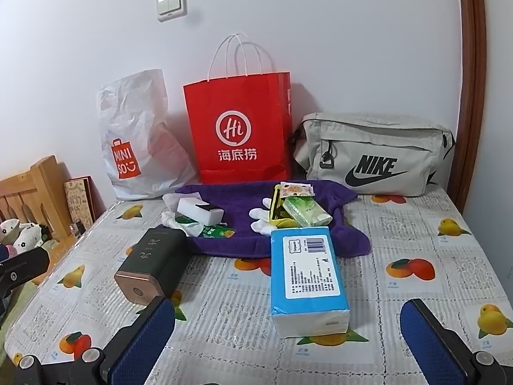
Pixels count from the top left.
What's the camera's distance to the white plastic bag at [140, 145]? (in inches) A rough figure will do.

approx. 21 inches

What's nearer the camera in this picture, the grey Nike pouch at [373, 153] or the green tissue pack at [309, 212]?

the green tissue pack

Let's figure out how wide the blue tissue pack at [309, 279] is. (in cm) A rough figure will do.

approx. 9 centimeters

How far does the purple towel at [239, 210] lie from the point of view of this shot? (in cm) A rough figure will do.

approx. 57 centimeters

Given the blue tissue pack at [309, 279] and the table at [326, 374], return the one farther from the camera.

the blue tissue pack

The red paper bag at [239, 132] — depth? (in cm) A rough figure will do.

approx. 58 centimeters

